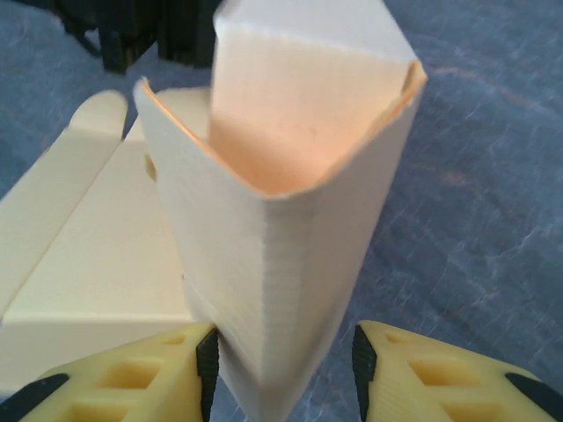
What's farther from the viewpoint: pixel x=17, y=243 or pixel x=494, y=29?
Pixel x=494, y=29.

I need to know which of pixel x=545, y=34 and pixel x=499, y=170 is farther from the camera.
Pixel x=545, y=34.

Distance of pixel x=539, y=174 from the lens? Use millimeters.
247 mm.

Distance of pixel x=61, y=170 from the lens? Use millimeters.
206 mm.

Report the depth value at pixel x=529, y=76. Use millimeters.
291 mm.

Not the pixel distance, the real one: how far is pixel x=499, y=170 from pixel x=545, y=34? Use millimeters.
167 mm.

Distance of pixel x=539, y=174 relative to pixel x=17, y=243? Use millimeters.
332 mm.

